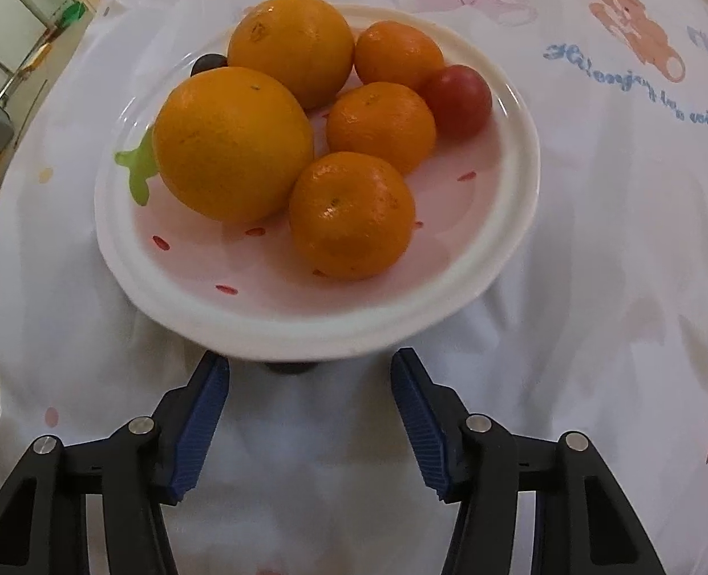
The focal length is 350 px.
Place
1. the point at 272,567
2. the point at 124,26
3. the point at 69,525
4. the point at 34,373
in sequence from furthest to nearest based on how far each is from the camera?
the point at 124,26 > the point at 34,373 > the point at 272,567 > the point at 69,525

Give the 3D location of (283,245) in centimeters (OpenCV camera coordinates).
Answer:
(-2.8, -1.7, 13.9)

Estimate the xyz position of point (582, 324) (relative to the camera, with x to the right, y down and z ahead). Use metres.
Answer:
(0.091, 0.015, 0.118)

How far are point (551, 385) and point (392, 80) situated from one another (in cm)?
14.0

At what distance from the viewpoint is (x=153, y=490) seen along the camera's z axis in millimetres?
58

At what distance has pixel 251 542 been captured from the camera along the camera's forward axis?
0.100 meters

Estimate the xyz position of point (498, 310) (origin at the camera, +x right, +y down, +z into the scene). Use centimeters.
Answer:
(5.6, 0.9, 12.8)

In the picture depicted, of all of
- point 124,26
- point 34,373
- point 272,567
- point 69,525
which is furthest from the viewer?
point 124,26

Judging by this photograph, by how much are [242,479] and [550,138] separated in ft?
0.641

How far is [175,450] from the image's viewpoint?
0.068 metres

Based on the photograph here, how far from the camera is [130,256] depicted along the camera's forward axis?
118mm

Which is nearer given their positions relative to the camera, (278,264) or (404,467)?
(404,467)

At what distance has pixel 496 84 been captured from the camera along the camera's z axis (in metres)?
0.133

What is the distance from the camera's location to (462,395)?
120 mm

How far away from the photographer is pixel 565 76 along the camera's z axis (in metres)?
0.144

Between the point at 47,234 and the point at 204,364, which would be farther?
the point at 47,234

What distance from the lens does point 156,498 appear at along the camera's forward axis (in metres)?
0.058

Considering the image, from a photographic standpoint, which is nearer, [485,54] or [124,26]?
[485,54]

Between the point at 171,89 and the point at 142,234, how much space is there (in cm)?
9.0

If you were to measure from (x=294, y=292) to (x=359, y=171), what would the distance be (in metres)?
0.050

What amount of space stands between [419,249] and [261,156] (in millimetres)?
66

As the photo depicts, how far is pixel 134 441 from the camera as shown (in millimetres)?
66

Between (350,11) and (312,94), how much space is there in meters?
0.076
